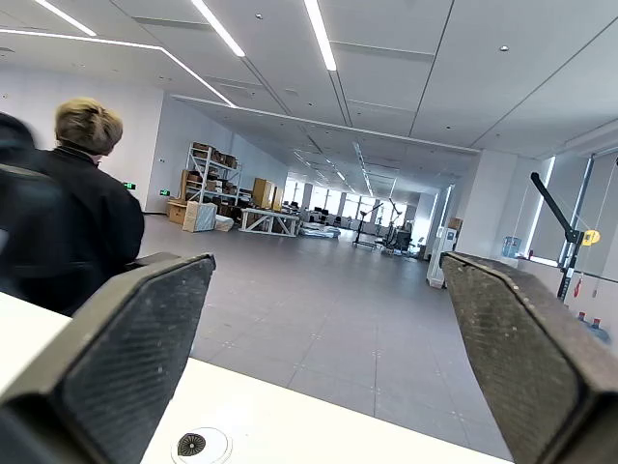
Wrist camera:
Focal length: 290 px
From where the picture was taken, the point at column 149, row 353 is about 0.065m away.
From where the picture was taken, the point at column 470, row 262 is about 0.082m away.
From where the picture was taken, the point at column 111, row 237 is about 0.990m away.
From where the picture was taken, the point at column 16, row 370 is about 0.341m away.
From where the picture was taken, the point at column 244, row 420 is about 0.352m away.
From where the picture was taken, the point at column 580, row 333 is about 0.053m away.
